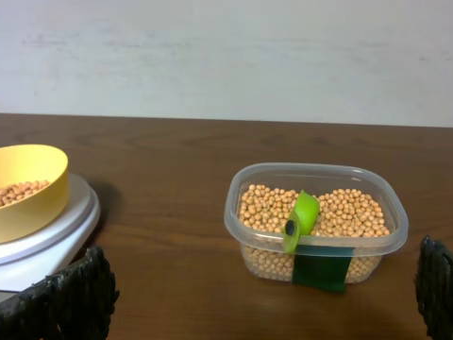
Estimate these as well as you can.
1. Checking alignment with the scale @ (1, 268): does the arm go left or right? Return JSON.
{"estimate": "left"}
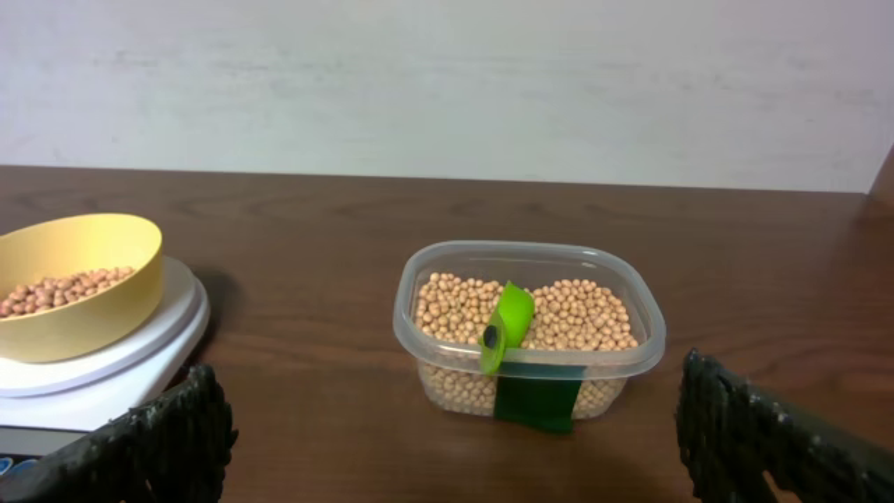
2. Checking alignment with the small round pale yellow bowl @ (63, 246): does the arm go left or right? Return JSON.
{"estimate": "left"}
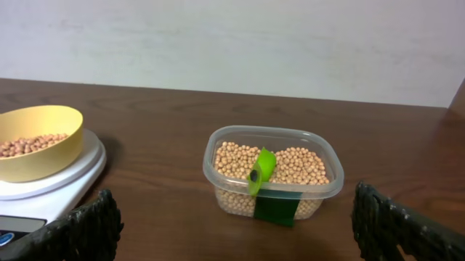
3. Checking alignment with the scale @ (36, 201): does the arm go left or right? Return JSON.
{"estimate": "left"}
